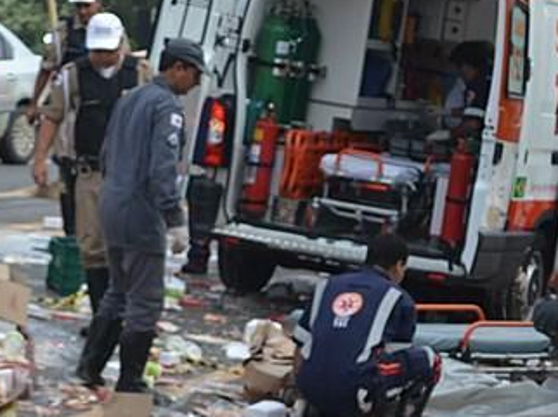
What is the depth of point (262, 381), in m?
11.42
